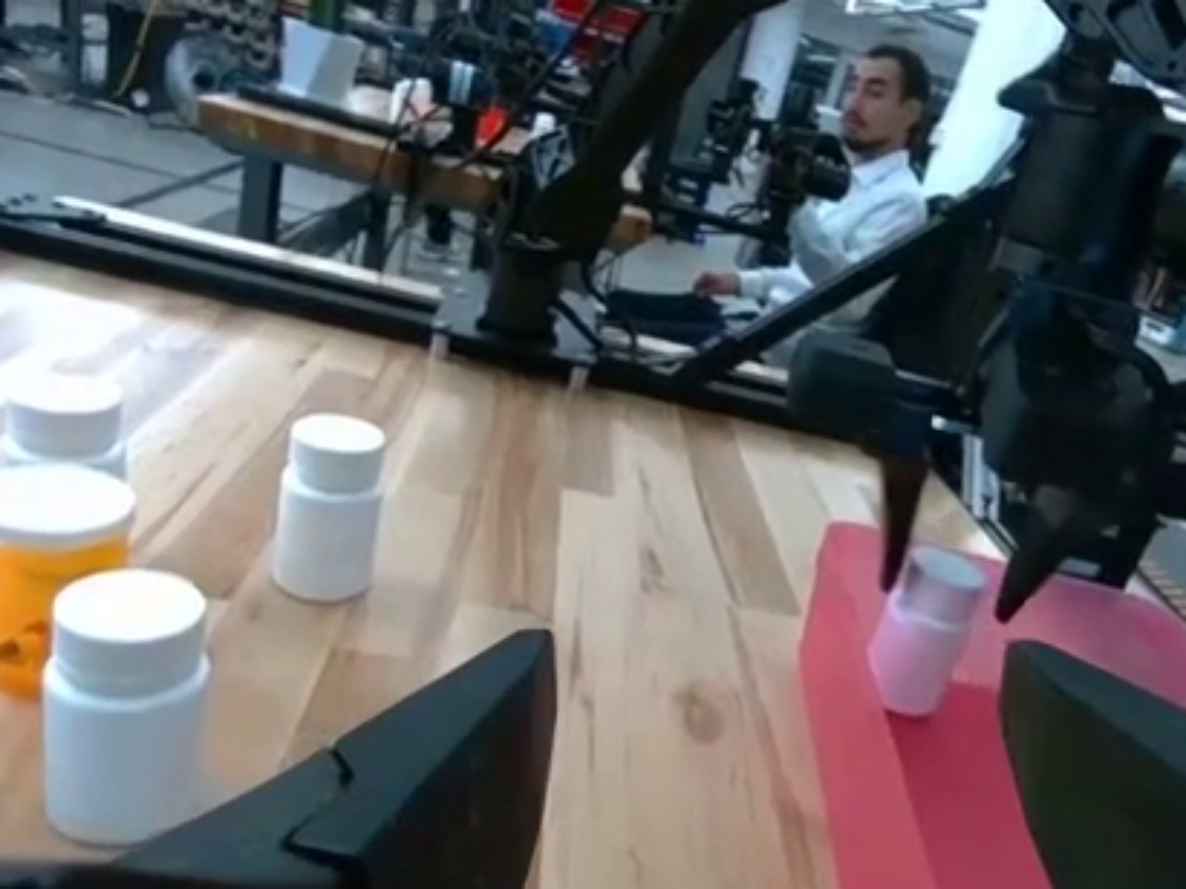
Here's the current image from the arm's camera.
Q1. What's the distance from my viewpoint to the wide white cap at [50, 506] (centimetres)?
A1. The camera is 29.1 centimetres from the wide white cap at [50, 506].

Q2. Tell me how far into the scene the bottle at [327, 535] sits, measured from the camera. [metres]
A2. Roughly 0.385 metres from the viewpoint.

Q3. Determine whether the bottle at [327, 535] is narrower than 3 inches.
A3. yes

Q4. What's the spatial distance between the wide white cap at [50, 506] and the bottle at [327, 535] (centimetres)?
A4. The distance is about 10.7 centimetres.

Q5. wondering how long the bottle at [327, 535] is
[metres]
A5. Looks like 0.080 metres.

